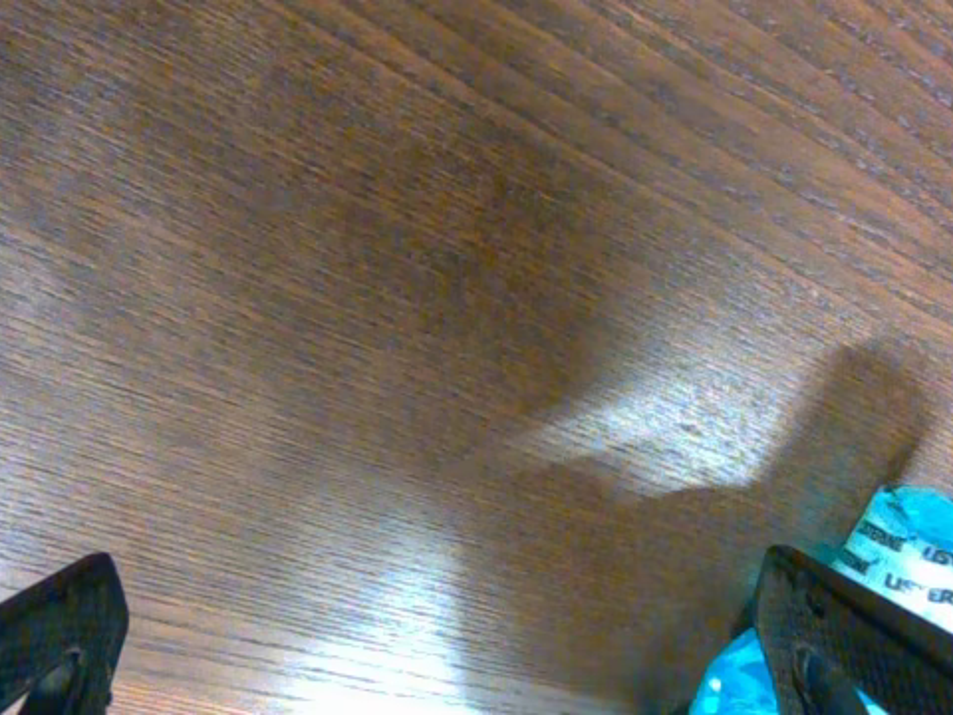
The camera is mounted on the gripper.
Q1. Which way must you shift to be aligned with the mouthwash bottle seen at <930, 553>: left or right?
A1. right

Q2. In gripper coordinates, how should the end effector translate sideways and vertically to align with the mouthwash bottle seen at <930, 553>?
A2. right by 11.3 cm; down by 3.3 cm

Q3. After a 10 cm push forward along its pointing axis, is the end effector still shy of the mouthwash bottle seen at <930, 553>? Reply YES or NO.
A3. NO

